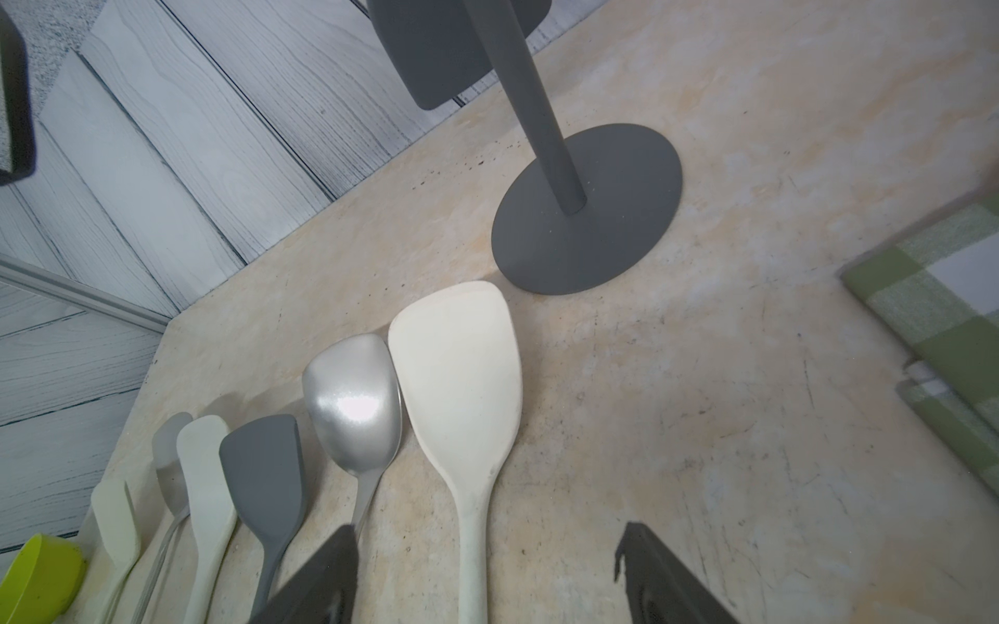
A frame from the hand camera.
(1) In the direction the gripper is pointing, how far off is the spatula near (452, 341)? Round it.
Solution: Around 0.12 metres
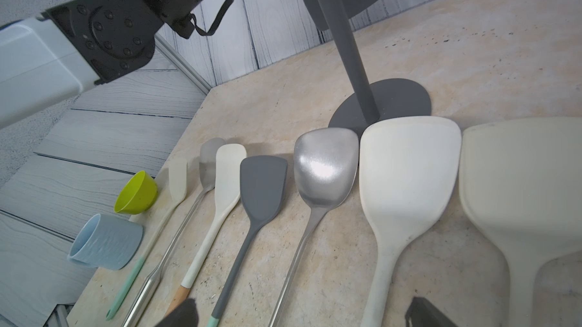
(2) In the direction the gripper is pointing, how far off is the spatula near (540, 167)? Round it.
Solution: Around 0.08 metres
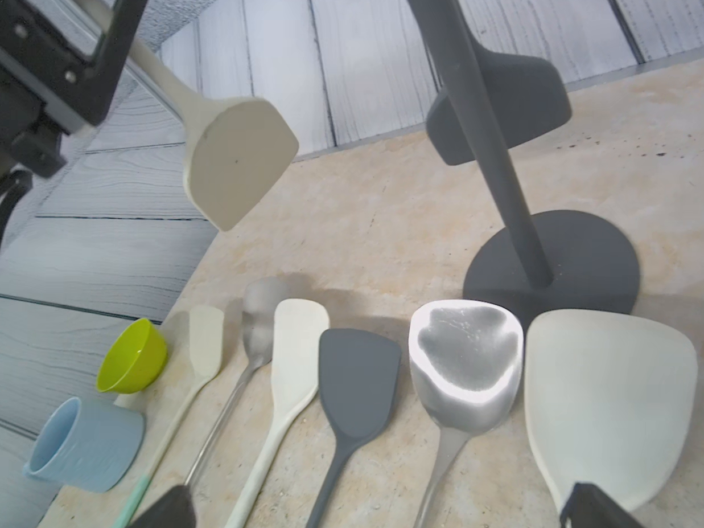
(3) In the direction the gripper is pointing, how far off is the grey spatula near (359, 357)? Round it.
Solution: Around 0.21 metres
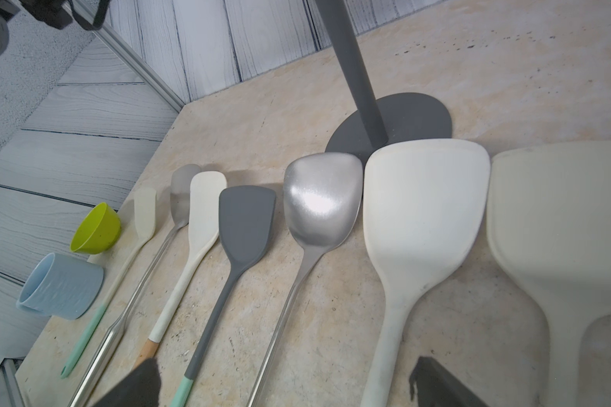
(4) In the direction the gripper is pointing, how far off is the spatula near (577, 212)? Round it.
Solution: Around 0.08 metres
